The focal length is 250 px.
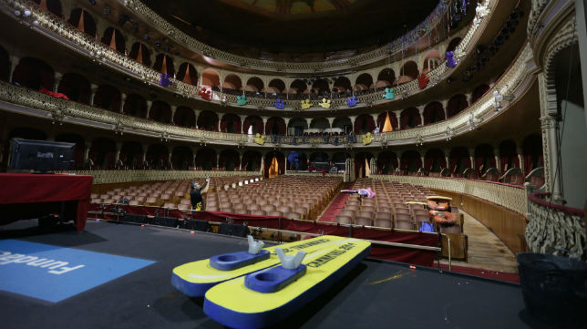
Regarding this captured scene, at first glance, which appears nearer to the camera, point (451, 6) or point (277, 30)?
point (451, 6)

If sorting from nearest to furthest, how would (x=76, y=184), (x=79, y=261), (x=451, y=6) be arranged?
1. (x=79, y=261)
2. (x=76, y=184)
3. (x=451, y=6)

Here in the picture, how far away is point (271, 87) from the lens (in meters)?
25.2

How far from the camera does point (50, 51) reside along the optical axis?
1200cm

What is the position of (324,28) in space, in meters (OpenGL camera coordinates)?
(2.84, 12.24, -22.50)

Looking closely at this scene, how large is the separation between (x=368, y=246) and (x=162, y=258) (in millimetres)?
2497

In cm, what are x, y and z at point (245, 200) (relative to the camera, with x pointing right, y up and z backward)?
(-174, -129, -906)

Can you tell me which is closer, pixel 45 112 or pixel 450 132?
pixel 45 112

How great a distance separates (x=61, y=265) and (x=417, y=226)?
6.14m

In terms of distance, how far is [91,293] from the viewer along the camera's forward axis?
206cm

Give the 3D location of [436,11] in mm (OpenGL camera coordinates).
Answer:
(8927, 9583, -15617)

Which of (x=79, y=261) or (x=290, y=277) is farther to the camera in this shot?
(x=79, y=261)

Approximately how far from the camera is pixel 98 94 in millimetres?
15000

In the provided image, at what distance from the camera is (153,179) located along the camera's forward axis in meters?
15.9

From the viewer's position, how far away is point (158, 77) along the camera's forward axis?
1608 centimetres

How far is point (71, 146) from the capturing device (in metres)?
4.27

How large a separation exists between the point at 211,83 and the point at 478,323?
24.9m

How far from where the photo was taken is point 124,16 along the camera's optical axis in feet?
48.0

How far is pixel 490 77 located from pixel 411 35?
6.72 meters

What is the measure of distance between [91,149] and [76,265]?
1512 cm

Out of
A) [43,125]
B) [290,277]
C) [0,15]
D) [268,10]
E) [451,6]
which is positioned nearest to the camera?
[290,277]

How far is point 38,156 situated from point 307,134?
791 inches

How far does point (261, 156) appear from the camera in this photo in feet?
77.0
